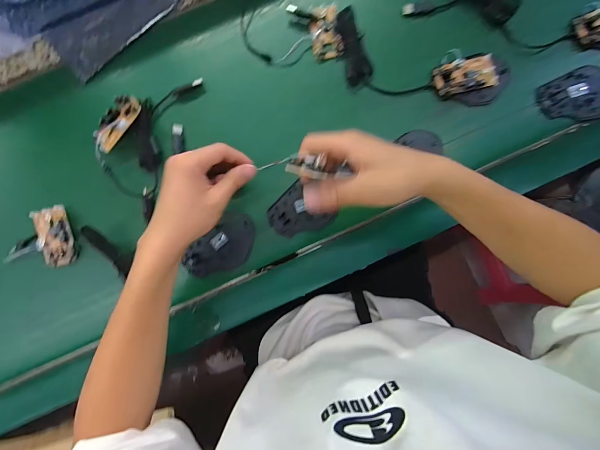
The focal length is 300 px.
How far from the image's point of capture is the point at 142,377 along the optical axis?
32.4cm

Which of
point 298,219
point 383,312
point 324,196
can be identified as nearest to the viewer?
point 324,196

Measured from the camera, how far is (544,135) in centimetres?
45.9

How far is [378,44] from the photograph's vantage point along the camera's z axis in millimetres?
460

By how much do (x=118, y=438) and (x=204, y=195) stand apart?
258 mm

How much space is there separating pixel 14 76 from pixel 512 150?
76.8 cm

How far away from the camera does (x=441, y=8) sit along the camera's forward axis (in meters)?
0.470

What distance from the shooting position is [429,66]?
1.503ft

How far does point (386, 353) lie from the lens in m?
0.396

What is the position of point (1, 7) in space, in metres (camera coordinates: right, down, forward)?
(-0.452, -0.329, 0.459)

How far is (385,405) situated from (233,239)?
0.274m

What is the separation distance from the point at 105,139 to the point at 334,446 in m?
0.469

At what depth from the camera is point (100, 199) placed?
1.986 feet

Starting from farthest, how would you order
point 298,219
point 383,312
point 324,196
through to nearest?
1. point 383,312
2. point 298,219
3. point 324,196

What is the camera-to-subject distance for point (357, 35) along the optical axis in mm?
454

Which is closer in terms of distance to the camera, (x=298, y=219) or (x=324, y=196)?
(x=324, y=196)

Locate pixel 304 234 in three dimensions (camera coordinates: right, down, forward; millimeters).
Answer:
(6, 13, 432)

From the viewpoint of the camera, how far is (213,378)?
107.4 centimetres

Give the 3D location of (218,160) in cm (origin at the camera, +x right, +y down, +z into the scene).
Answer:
(-8.8, -7.0, 32.9)

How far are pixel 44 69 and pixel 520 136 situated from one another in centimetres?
73.1

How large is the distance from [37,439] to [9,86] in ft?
1.795

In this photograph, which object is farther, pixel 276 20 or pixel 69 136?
pixel 69 136

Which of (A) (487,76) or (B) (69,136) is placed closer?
(A) (487,76)
